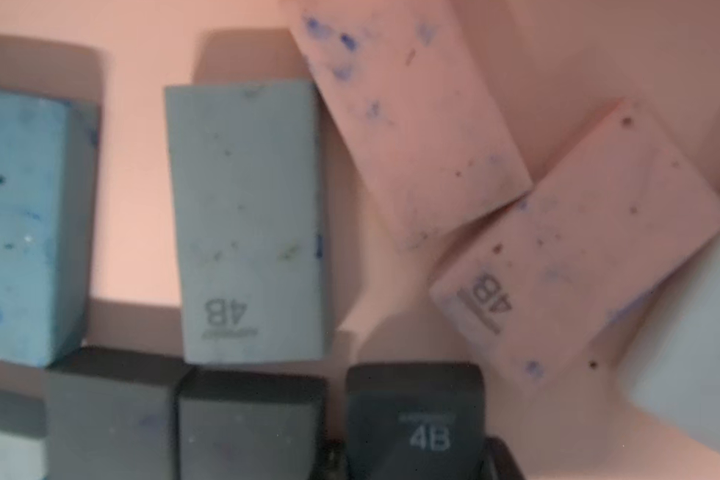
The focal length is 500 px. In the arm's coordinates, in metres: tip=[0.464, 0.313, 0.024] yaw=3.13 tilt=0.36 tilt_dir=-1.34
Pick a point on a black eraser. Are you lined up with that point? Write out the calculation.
Black eraser: pixel (416, 423)
Where the gripper would land: (402, 457)
Offset right in the picture: about 0.003 m
Offset up in the picture: about 0.013 m
Picture right, in the arm's axes = (cos(yaw), sin(yaw)) = (cos(3.13), sin(3.13)) = (-1.000, 0.012)
Picture up, in the arm's axes = (-sin(yaw), cos(yaw)) = (-0.012, -1.000)
Move = offset right * picture right + offset up * picture up = 0.003 * (-1.000, 0.012) + 0.013 * (-0.012, -1.000) = (-0.003, -0.013) m
New position = tip + move = (0.464, 0.313) + (-0.003, -0.013) = (0.461, 0.300) m
Distance to move = sqrt((-0.003)^2 + (-0.013)^2) = 0.013 m
Lined up (within 0.02 m)? 0.013 < 0.02, so yes
